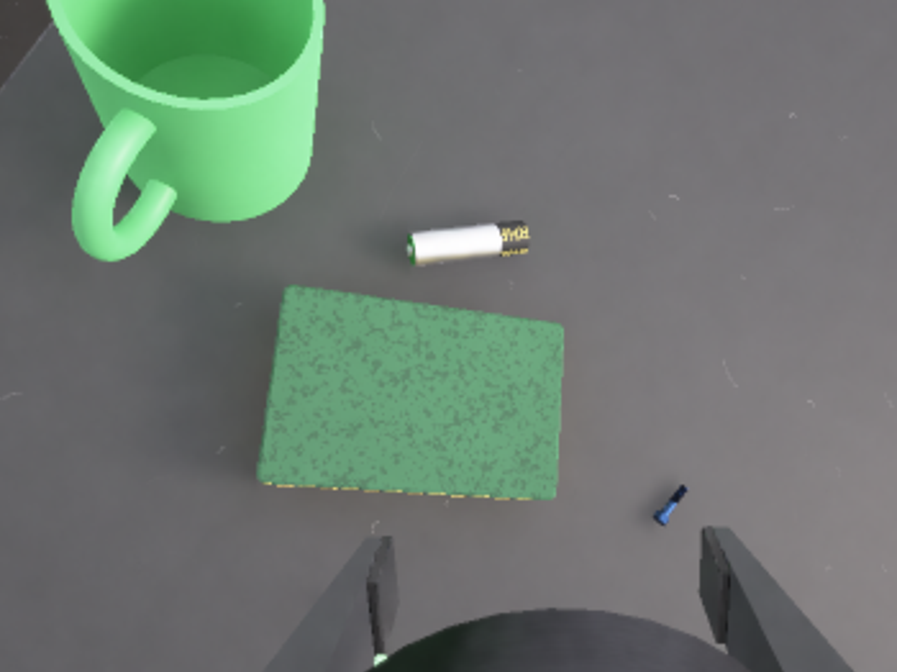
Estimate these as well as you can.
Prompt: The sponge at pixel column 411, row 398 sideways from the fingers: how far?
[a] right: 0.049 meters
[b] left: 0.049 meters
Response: b

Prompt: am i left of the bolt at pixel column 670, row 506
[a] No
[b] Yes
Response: b

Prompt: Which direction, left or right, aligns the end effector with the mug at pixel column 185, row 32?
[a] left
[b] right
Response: a

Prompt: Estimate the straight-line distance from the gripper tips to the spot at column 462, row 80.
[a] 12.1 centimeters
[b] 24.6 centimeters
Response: b

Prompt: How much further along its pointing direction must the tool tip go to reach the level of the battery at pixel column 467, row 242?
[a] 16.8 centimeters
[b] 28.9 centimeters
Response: a

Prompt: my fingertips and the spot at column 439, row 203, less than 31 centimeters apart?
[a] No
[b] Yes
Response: b

